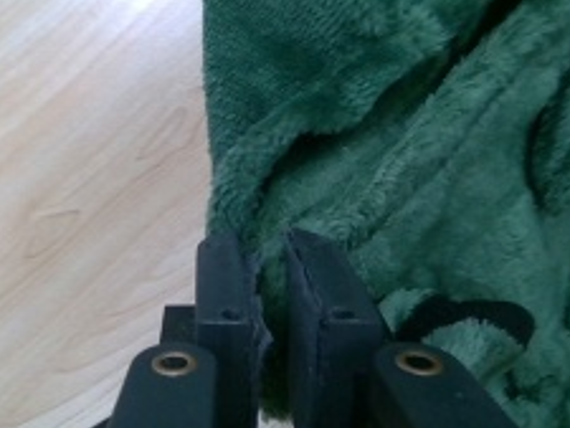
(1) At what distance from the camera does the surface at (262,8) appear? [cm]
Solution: 10.7cm.
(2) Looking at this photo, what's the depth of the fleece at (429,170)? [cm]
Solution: 10.4cm.
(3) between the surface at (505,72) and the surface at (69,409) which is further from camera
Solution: The surface at (69,409).
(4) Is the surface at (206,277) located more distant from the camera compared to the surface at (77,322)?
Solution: No.
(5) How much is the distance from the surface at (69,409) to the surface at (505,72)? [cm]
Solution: 18.8cm.
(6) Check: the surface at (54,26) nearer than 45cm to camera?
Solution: Yes.
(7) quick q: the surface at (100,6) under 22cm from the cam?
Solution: No.
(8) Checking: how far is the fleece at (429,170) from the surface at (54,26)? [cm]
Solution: 27.0cm.
